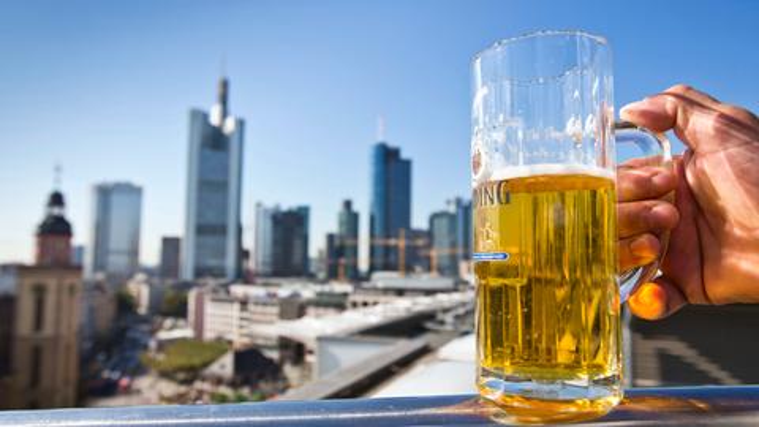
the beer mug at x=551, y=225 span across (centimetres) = 7.5
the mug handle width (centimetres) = 2.8
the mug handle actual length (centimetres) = 8.0
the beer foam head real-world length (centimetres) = 5.7
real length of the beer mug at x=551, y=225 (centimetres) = 15.3
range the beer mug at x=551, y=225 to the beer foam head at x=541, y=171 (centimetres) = 2.2
